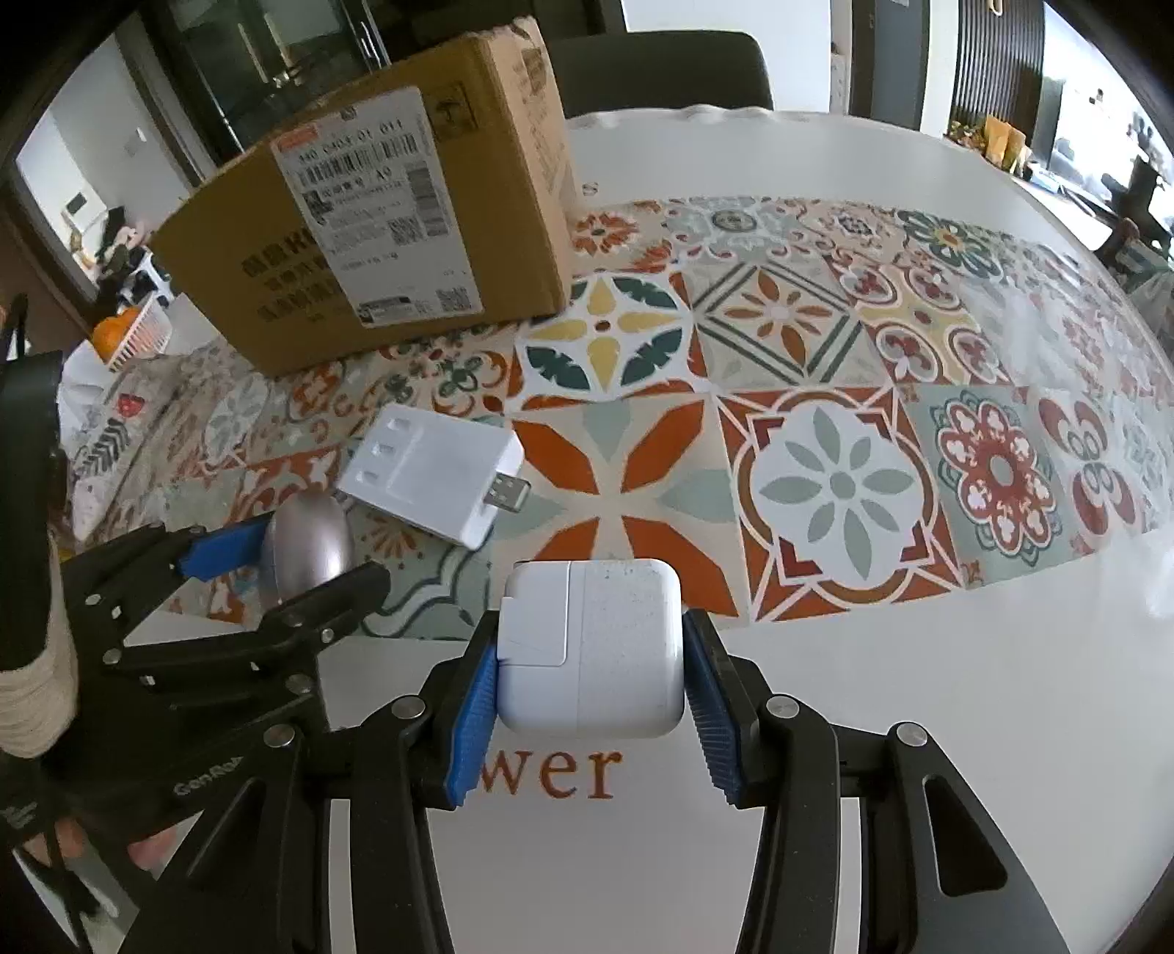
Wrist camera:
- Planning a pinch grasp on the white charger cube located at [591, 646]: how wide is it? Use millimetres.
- I'd estimate 44 mm.
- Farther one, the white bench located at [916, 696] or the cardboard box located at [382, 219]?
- The cardboard box, by depth.
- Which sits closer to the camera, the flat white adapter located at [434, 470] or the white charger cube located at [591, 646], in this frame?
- That's the white charger cube.
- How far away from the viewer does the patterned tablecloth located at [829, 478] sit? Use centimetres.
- It's about 16.0 cm away.
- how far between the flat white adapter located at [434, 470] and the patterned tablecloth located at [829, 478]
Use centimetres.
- I get 15.7 cm.
